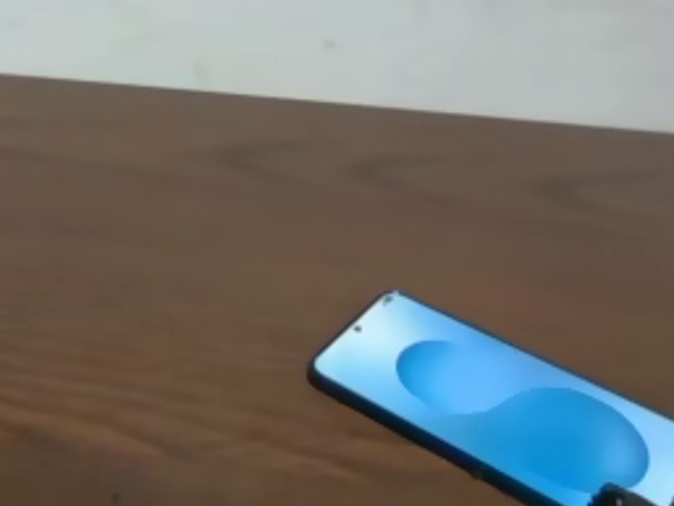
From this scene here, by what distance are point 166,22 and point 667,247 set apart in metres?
0.343

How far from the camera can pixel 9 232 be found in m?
0.421

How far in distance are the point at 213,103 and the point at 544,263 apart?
0.830 feet

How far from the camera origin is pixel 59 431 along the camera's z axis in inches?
12.45

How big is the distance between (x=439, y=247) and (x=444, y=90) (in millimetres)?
186

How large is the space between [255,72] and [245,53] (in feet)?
0.050

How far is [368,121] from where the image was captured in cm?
59.6

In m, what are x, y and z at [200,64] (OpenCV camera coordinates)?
(-0.097, -0.133, 0.591)

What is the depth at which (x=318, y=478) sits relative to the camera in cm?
31.9

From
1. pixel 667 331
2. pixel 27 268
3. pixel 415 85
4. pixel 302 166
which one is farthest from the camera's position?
pixel 415 85

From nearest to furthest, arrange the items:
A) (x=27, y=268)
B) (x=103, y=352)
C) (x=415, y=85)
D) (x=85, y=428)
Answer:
(x=85, y=428), (x=103, y=352), (x=27, y=268), (x=415, y=85)

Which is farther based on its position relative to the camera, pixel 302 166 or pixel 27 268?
pixel 302 166

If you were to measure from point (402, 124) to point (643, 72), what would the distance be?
0.168 m

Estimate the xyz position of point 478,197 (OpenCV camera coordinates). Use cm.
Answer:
(8.1, -3.3, 52.3)

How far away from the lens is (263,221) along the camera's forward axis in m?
0.467

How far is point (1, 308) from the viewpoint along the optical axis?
37.0 centimetres

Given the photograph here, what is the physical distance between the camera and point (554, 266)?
46.9cm

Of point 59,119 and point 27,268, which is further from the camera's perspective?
point 59,119

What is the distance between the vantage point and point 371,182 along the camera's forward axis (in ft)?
1.711

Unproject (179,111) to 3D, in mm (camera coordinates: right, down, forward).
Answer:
(-108, -97, 571)

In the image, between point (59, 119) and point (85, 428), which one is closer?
point (85, 428)

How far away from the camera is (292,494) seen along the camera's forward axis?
0.311 meters

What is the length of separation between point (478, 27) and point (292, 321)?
0.957ft
